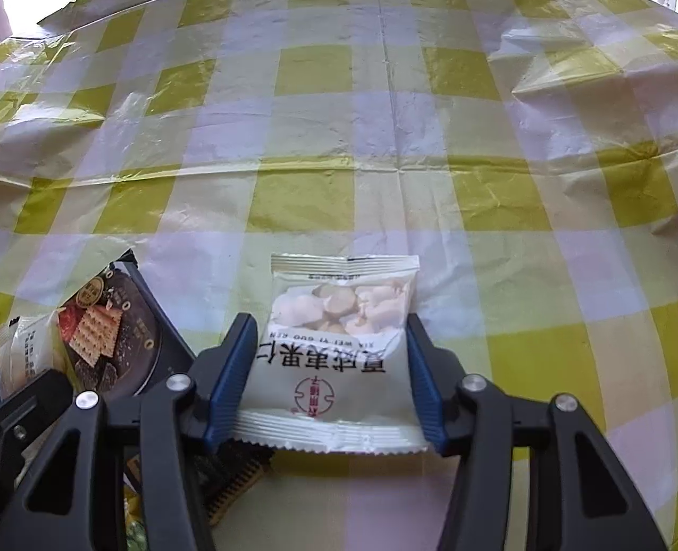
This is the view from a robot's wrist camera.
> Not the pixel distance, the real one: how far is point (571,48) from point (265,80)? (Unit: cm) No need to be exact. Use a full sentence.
A string stretched from point (571,48) to point (265,80) would measure 26 centimeters.
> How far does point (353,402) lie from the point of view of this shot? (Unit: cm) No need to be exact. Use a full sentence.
The distance between the lens and point (353,402) is 10 centimeters.
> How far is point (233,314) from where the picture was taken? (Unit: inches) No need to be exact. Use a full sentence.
Point (233,314) lies at roughly 5 inches from the camera.
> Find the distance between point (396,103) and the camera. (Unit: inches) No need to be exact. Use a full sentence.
From the viewpoint of this photo, point (396,103) is 8 inches away.
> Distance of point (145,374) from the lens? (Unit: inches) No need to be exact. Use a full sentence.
Seen from the camera, point (145,374) lies at a depth of 4 inches.
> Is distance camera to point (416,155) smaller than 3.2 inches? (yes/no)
no
